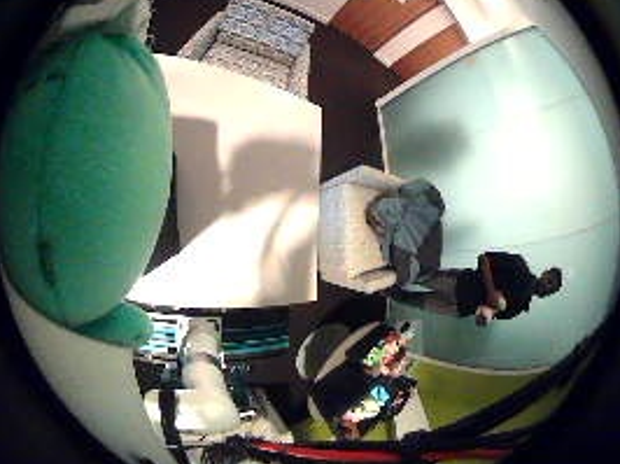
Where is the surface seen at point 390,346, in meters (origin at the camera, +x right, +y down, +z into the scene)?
(0.519, 0.772, 0.994)

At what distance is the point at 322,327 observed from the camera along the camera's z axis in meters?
1.493

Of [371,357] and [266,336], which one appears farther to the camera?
[371,357]

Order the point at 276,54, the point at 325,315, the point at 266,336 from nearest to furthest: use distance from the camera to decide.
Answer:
the point at 266,336 → the point at 276,54 → the point at 325,315

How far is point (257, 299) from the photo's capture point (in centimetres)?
50.4

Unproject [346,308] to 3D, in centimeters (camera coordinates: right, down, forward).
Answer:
(35.2, 76.9, 166.9)

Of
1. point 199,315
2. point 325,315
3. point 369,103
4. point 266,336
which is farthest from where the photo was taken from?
point 369,103

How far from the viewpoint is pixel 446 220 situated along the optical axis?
1.540 meters

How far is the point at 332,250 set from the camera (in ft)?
4.200

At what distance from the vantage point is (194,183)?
1.373ft

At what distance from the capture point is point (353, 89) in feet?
6.662

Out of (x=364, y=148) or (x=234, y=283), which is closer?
(x=234, y=283)

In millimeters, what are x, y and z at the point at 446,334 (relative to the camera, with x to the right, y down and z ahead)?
(1400, 1135, 1392)

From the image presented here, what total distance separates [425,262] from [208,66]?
65.96 inches

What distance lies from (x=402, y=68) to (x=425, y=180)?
397.2 centimetres

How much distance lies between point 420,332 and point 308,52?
95.82 inches

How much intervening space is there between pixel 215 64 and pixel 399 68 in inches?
175.78

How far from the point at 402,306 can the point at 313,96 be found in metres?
2.670

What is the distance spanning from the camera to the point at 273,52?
823mm

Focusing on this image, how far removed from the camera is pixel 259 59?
833 mm

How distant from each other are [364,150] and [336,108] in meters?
0.642

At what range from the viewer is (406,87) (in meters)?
1.694

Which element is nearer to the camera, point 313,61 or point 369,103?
point 313,61
